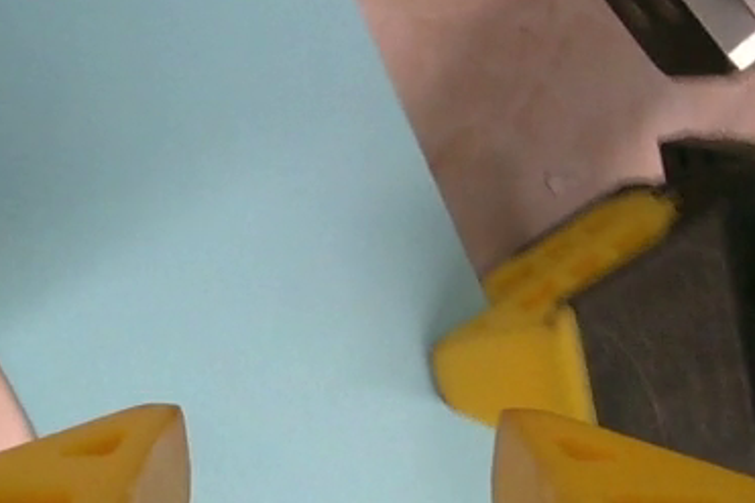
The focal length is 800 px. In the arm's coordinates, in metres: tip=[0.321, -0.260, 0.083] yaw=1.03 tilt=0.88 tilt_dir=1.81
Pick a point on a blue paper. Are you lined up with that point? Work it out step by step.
Blue paper: at (125, 88)
Going straight down, the gripper lands at: (92, 377)
Error right in the picture ~ 0.003 m
Error up in the picture ~ 0.055 m
Picture right, in the arm's axes = (cos(yaw), sin(yaw)) = (cos(1.03), sin(1.03)) = (0.515, 0.857)
Picture up, in the arm's axes = (-sin(yaw), cos(yaw)) = (-0.857, 0.515)
Move = error right * picture right + error up * picture up = 0.003 * (0.515, 0.857) + 0.055 * (-0.857, 0.515) = (-0.046, 0.031) m
New position = tip + move = (0.321, -0.260) + (-0.046, 0.031) = (0.275, -0.229) m
Length of the move = sqrt((-0.046)**2 + 0.031**2) = 0.055 m
Lined up (within 0.02 m)? 0.055 >= 0.02, so no
